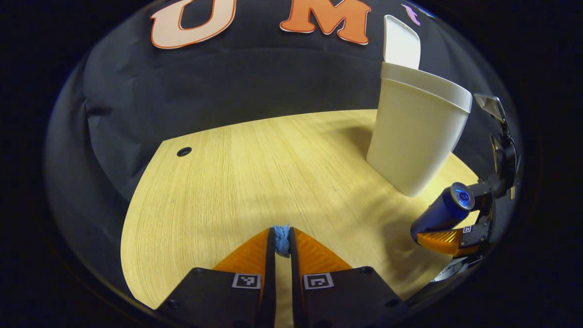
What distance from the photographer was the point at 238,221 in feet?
0.891

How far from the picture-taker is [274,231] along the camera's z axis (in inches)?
5.06

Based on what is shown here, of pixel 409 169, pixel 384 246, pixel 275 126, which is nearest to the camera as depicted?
pixel 384 246

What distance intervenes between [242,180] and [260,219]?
0.124 metres

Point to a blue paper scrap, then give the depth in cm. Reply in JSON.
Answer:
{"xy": [281, 238], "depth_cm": 12.1}

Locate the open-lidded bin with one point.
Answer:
(418, 129)

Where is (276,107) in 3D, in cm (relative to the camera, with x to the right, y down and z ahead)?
(-5.6, -24.4, 57.0)

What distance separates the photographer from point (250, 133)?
51.9 centimetres

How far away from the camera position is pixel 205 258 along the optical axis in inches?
7.83

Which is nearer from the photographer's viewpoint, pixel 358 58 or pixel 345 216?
pixel 345 216

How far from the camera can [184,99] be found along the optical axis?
407 mm

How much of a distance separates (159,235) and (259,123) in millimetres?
520

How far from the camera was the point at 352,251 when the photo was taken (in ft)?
0.717

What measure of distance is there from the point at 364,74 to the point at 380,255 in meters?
0.742

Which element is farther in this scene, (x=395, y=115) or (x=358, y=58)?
(x=358, y=58)

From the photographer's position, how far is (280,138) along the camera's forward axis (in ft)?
1.631

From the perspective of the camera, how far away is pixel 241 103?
51.0cm

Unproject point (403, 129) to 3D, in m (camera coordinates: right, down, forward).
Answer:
(0.235, -0.080, 0.267)

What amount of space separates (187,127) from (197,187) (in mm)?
322
